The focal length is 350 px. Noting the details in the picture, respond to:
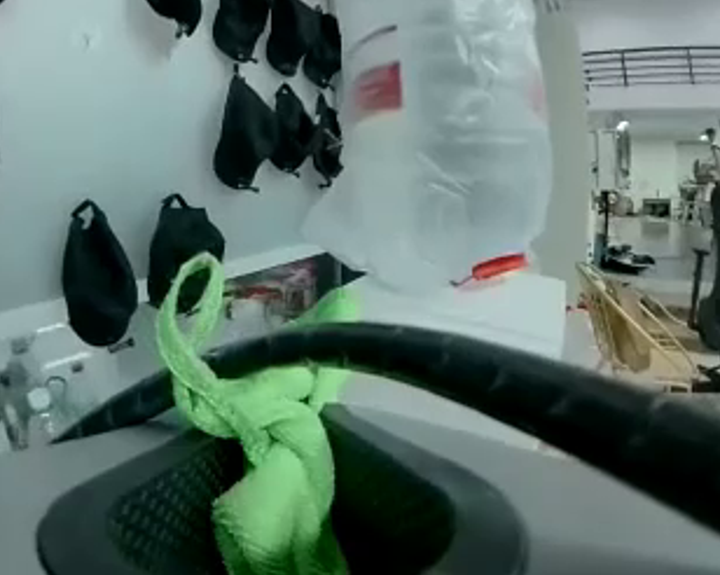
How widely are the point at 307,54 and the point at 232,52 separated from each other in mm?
269

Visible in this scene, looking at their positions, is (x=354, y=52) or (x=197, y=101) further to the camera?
(x=197, y=101)

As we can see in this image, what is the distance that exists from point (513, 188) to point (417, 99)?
0.448 ft

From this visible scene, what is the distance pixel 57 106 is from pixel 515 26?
0.685m

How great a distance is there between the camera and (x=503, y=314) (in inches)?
14.63

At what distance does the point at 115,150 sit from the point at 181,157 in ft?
0.476

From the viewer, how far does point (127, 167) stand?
0.542 meters

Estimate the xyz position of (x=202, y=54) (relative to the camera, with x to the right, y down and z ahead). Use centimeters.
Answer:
(-33.4, -51.5, 62.0)

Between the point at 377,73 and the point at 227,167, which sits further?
the point at 227,167

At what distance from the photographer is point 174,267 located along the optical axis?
0.596 metres

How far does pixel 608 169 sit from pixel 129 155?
273.6cm

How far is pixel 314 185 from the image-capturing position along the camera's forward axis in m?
1.011

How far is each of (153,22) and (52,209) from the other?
434 millimetres

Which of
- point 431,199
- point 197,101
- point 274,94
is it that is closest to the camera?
point 431,199

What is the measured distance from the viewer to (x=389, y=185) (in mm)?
362

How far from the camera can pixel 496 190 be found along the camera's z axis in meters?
0.348

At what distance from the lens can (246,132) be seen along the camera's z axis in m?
0.666

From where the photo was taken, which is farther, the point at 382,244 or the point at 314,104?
the point at 314,104

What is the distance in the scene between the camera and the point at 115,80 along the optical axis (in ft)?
1.572

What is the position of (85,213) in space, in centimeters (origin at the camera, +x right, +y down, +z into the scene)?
(-46.9, -11.8, 47.9)

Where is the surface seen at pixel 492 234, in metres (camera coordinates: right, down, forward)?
(0.141, -0.053, 0.372)

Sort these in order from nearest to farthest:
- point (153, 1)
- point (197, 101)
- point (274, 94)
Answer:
point (153, 1), point (197, 101), point (274, 94)

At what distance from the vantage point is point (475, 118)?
0.311m
